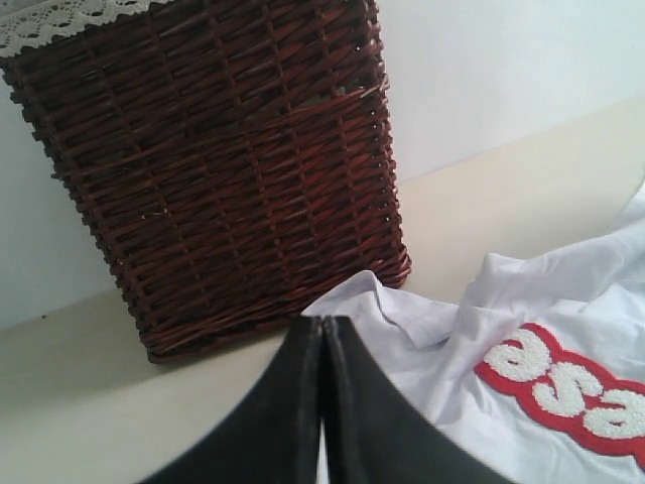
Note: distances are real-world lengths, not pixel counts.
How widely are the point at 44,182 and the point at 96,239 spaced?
225 mm

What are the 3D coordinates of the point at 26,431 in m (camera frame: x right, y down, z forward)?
(-0.270, 0.195, 0.461)

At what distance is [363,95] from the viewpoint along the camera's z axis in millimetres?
415

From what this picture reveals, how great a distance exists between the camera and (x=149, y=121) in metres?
0.386

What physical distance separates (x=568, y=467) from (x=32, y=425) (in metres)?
0.450

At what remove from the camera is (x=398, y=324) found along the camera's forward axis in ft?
1.488

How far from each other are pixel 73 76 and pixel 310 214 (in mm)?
214

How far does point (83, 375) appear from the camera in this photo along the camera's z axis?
0.515m

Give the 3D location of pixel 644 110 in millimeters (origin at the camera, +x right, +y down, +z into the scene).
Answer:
(472, -158, 730)

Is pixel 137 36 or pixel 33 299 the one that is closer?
pixel 137 36

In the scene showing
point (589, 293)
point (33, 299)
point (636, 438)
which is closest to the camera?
point (636, 438)

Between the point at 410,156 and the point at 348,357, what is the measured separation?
644 mm

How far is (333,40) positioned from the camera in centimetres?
39.0

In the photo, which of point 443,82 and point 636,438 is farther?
point 443,82

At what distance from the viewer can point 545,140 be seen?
0.729 meters

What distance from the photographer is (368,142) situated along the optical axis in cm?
43.6

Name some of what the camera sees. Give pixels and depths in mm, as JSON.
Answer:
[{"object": "T-shirt", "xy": [524, 293], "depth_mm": 438}]

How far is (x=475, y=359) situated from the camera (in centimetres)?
39.5
